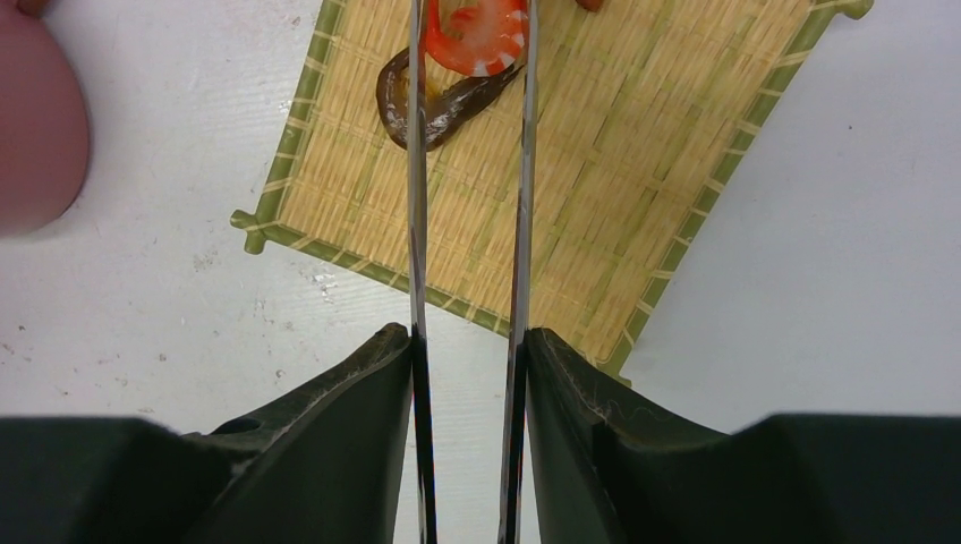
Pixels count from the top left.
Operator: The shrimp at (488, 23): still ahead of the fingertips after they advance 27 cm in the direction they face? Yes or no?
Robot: No.
